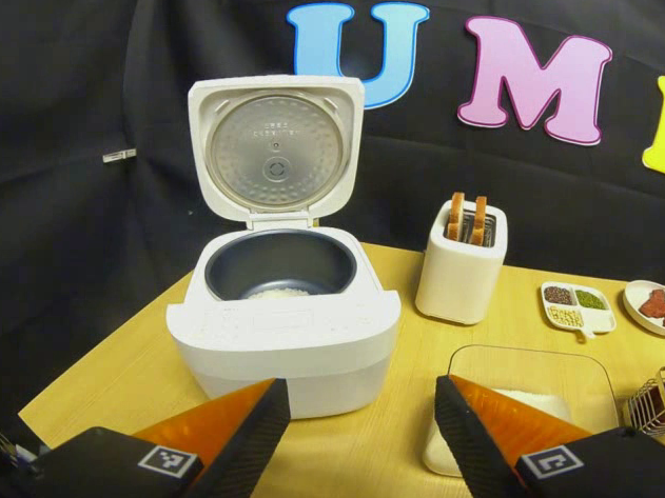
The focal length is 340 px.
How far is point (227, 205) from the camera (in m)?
0.481
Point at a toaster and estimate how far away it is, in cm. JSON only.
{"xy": [463, 266], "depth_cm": 48.1}
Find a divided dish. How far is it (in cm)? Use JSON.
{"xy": [578, 309], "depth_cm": 54.1}
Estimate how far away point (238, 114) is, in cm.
41.1
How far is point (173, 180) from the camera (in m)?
0.841
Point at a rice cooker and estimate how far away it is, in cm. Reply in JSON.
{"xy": [282, 319], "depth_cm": 27.3}
